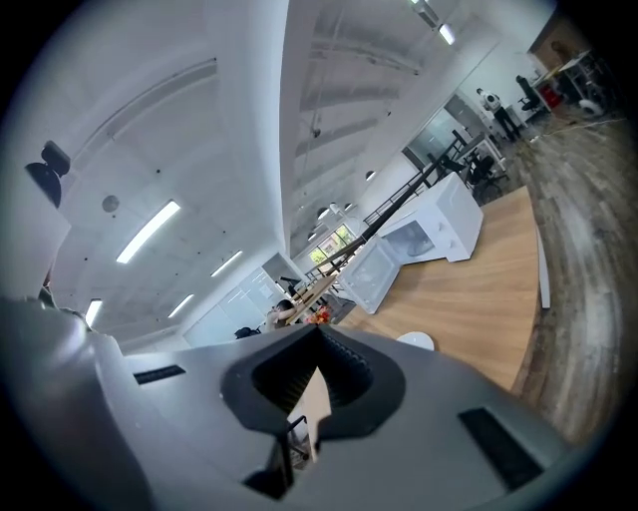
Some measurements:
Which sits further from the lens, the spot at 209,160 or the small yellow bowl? no small yellow bowl visible
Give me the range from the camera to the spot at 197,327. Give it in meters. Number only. 4.43
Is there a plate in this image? yes
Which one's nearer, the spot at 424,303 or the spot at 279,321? spot at 424,303
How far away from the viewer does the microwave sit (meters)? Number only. 0.45
